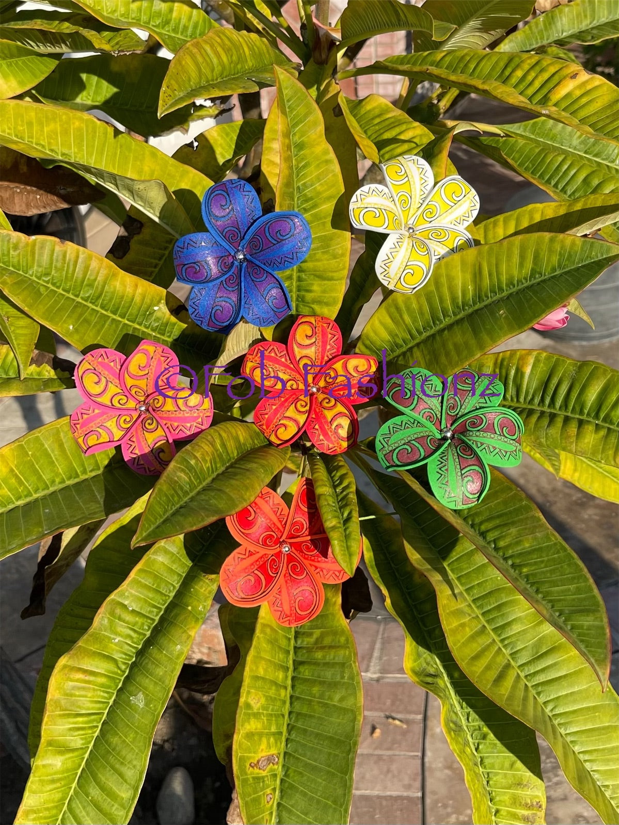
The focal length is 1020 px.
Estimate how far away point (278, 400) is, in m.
0.649
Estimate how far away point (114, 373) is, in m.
0.643
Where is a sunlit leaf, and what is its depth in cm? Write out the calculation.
Position in the image: (210, 481)
Endpoints: (135, 540), (265, 440)
Apparent span = √((265 - 135)² + (540 - 440)²) = 164 px
True span ≈ 9.3 cm
Depth = focal length · true span / apparent span = 1020 · 9.3 / 164 = 57.8 cm
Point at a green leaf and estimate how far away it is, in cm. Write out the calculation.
Position in the image: (88, 602)
Endpoints: (28, 746), (147, 494)
Apparent span = √((147 - 28)² + (746 - 494)²) = 279 px
True span ≈ 18.0 cm
Depth = focal length · true span / apparent span = 1020 · 18.0 / 279 = 65.8 cm
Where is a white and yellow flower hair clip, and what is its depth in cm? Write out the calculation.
Position in the image: (414, 220)
Endpoints: (399, 290), (426, 163)
Apparent span = √((426 - 399)² + (290 - 163)²) = 130 px
True span ≈ 8.5 cm
Depth = focal length · true span / apparent span = 1020 · 8.5 / 130 = 66.7 cm
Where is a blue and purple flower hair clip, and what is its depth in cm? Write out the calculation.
Position in the image: (240, 258)
Endpoints: (222, 330), (255, 192)
Apparent span = √((255 - 222)² + (330 - 192)²) = 142 px
True span ≈ 9.2 cm
Depth = focal length · true span / apparent span = 1020 · 9.2 / 142 = 66.1 cm
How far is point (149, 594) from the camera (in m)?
0.620
